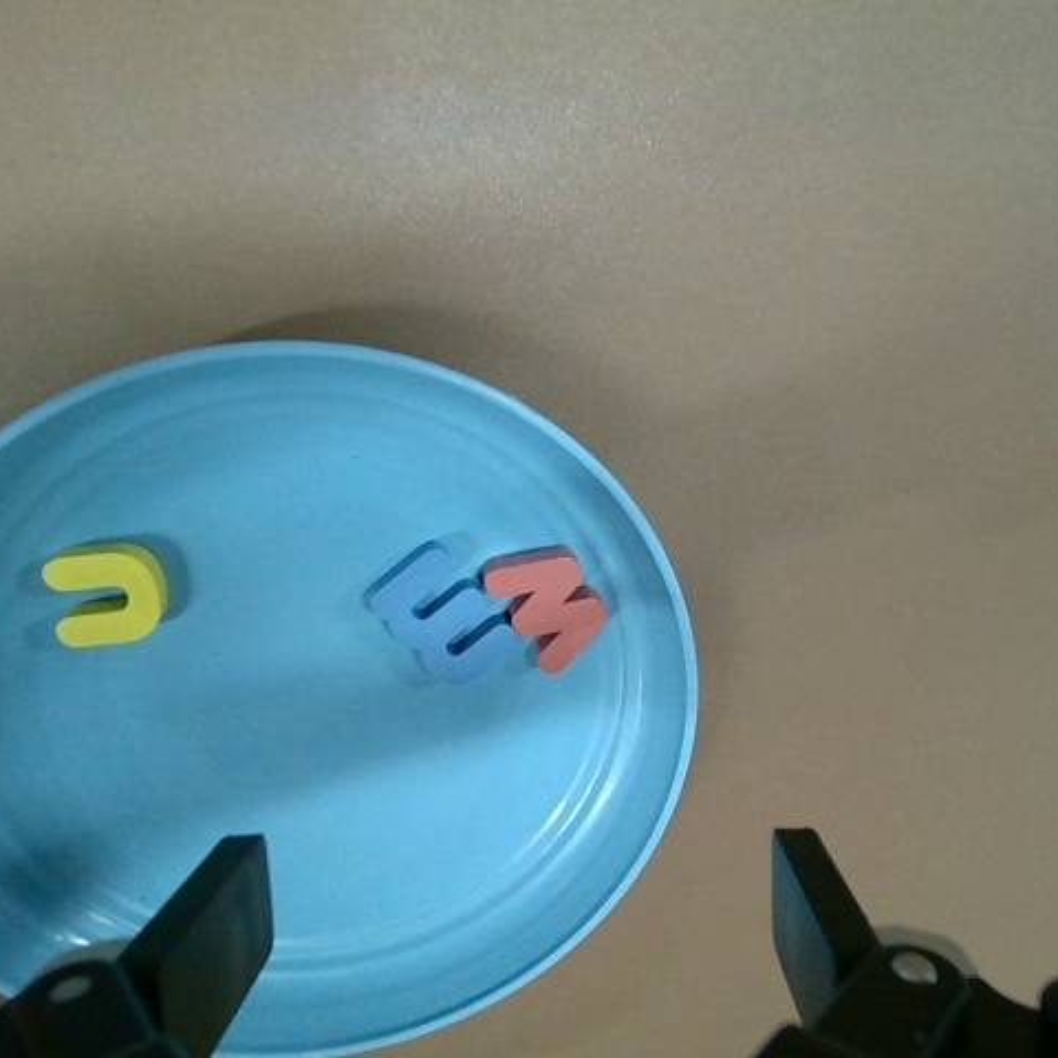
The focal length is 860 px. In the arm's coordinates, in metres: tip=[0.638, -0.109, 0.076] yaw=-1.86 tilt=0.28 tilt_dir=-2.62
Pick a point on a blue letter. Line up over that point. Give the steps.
Blue letter: pixel (433, 616)
Where the gripper would land: (482, 675)
Offset right in the image ≈ -0.013 m
Offset up in the image ≈ 0.019 m
Image right, in the arm's axes = (cos(yaw), sin(yaw)) = (cos(-1.86), sin(-1.86)) = (-0.285, -0.958)
Image up, in the arm's axes = (-sin(yaw), cos(yaw)) = (0.958, -0.285)
Move = offset right × image right + offset up × image up = -0.013 × (-0.285, -0.958) + 0.019 × (0.958, -0.285) = (0.022, 0.007) m
Target = tip + move = (0.638, -0.109) + (0.022, 0.007) = (0.660, -0.102) m
Distance to move = √(0.022² + 0.007²) = 0.023 m
Lined up before the move (within 0.02 m)? 0.023 ≥ 0.02, so no
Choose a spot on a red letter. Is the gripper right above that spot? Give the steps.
Red letter: pixel (547, 611)
Where the gripper would land: (482, 675)
Offset right in the image ≈ 0.018 m
Offset up in the image ≈ 0.018 m
Image right, in the arm's axes = (cos(yaw), sin(yaw)) = (cos(-1.86), sin(-1.86)) = (-0.285, -0.958)
Image up, in the arm's axes = (-sin(yaw), cos(yaw)) = (0.958, -0.285)
Move = offset right × image right + offset up × image up = 0.018 × (-0.285, -0.958) + 0.018 × (0.958, -0.285) = (0.012, -0.022) m
Target = tip + move = (0.638, -0.109) + (0.012, -0.022) = (0.650, -0.131) m
Distance to move = √(0.012² + (-0.022)²) = 0.025 m
Lined up (within 0.02 m)? 0.025 ≥ 0.02, so no
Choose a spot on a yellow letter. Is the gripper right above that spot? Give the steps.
Yellow letter: pixel (146, 591)
Where the gripper would land: (482, 675)
Offset right in the image ≈ -0.080 m
Offset up in the image ≈ 0.033 m
Image right, in the arm's axes = (cos(yaw), sin(yaw)) = (cos(-1.86), sin(-1.86)) = (-0.285, -0.958)
Image up, in the arm's axes = (-sin(yaw), cos(yaw)) = (0.958, -0.285)
Move = offset right × image right + offset up × image up = -0.080 × (-0.285, -0.958) + 0.033 × (0.958, -0.285) = (0.054, 0.067) m
Target = tip + move = (0.638, -0.109) + (0.054, 0.067) = (0.692, -0.042) m
Distance to move = √(0.054² + 0.067²) = 0.086 m
Lined up (within 0.02 m)? 0.086 ≥ 0.02, so no
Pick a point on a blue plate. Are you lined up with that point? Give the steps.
Blue plate: pixel (534, 840)
Where the gripper would land: (482, 675)
Offset right in the image ≈ 0.013 m
Offset up in the image ≈ -0.058 m
Image right, in the arm's axes = (cos(yaw), sin(yaw)) = (cos(-1.86), sin(-1.86)) = (-0.285, -0.958)
Image up, in the arm's axes = (-sin(yaw), cos(yaw)) = (0.958, -0.285)
Move = offset right × image right + offset up × image up = 0.013 × (-0.285, -0.958) + (-0.058) × (0.958, -0.285) = (-0.059, 0.004) m
Target = tip + move = (0.638, -0.109) + (-0.059, 0.004) = (0.579, -0.105) m
Distance to move = √((-0.059)² + 0.004²) = 0.059 m
Lined up (within 0.02 m)? 0.059 ≥ 0.02, so no
